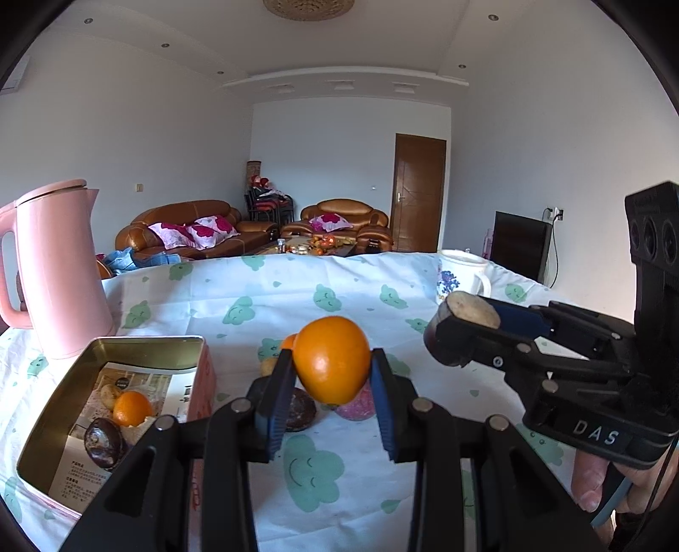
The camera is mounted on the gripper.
is the spot at [308, 264] behind the spot at [227, 173] depth-wise
Yes or no?
no
how far away is the spot at [531, 214] from the camera in this shot
No need to be exact. Answer in a sentence.
I'd say 1.6m.
Depth to the spot at [201, 307], please. No need to be exact. Tell me briefly.
Around 0.4m.
Depth of the spot at [203, 170] from the viewer? No need to be exact. Tell me briefly.
About 3.1m.
